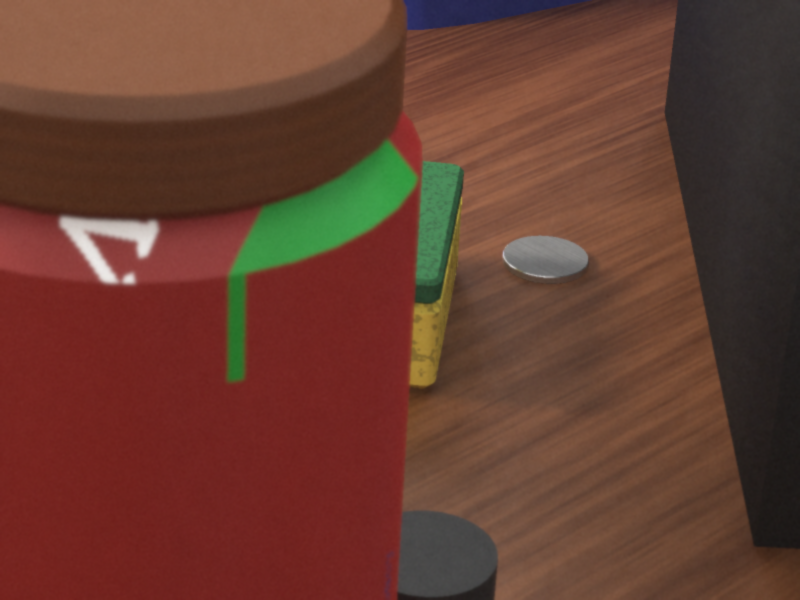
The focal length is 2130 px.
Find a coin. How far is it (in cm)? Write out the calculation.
Pixel: (545, 259)
Edge pixels: (502, 260), (588, 260)
Span in pixels = 588 − 502 = 86 px
Real span ≈ 2.1 cm
Depth = focal length × real span / span in pixels = 2130 × 2.1 / 86 = 52.0 cm
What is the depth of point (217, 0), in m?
0.25
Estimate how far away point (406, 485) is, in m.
0.43
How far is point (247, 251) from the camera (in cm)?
23.5
